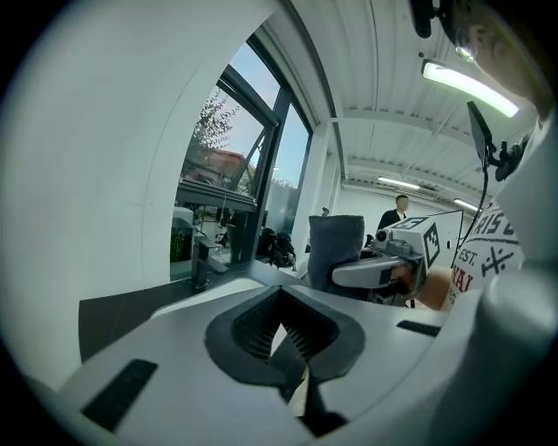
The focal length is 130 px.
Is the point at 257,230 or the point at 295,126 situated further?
the point at 295,126

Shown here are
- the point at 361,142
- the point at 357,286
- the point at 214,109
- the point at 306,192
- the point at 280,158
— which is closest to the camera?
the point at 357,286

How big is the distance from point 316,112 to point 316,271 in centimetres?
235.7

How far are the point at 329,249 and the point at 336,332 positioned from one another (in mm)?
90

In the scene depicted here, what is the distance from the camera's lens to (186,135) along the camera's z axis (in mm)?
348

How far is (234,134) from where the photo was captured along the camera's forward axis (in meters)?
0.856

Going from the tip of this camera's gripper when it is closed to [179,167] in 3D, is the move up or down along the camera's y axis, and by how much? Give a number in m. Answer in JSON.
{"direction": "up", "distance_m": 0.238}

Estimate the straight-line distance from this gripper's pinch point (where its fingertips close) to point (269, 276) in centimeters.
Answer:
58.7

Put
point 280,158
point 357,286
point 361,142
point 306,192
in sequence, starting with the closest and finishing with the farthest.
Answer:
point 357,286, point 280,158, point 306,192, point 361,142

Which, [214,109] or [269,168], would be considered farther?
[269,168]

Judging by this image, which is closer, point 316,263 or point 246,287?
point 316,263

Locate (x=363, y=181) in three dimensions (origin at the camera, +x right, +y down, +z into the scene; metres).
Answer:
(2.770, -1.331, 3.809)

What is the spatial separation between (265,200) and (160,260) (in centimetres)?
96.8

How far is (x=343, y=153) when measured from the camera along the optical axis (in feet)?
9.231

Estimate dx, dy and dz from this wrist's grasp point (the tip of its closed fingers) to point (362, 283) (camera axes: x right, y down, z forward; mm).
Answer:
(83, 14, 12)

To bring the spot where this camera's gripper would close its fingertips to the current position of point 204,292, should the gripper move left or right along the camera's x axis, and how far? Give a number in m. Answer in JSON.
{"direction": "left", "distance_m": 0.280}

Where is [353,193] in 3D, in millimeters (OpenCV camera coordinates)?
(2426, -917, 3906)

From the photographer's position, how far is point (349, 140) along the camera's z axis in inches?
97.40

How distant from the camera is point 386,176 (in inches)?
118.78

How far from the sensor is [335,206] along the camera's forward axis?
372.8 centimetres

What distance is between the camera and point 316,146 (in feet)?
6.009

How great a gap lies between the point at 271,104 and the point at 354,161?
9.823ft

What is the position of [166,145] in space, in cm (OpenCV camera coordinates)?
(-35.7, -24.3, 30.8)

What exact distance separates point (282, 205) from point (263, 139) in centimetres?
90.5

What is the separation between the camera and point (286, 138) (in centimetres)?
145.9

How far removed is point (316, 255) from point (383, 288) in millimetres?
98

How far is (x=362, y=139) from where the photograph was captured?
2284mm
